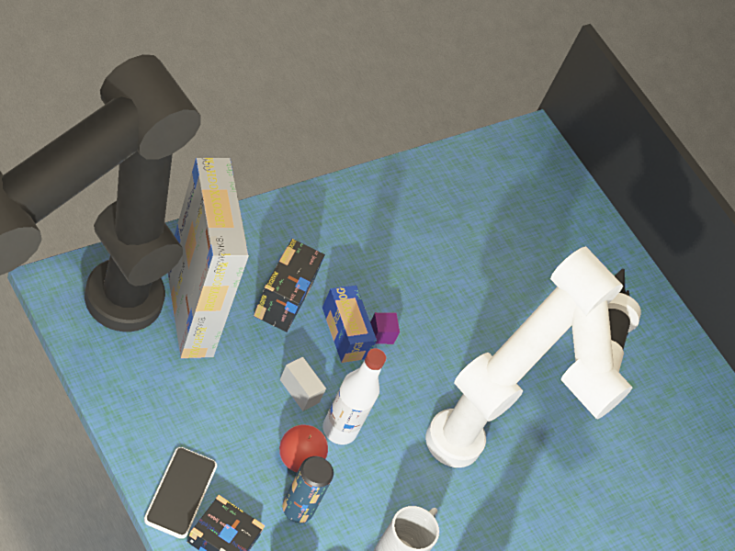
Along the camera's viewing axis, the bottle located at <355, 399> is 2.4 metres out.
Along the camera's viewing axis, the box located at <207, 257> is 2.4 metres out.
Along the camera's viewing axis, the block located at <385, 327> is 2.6 metres out.
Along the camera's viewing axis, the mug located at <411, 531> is 2.4 metres out.
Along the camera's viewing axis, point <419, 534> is 2.4 metres out.
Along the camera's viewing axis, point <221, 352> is 2.6 metres out.
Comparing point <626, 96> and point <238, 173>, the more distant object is point <238, 173>.
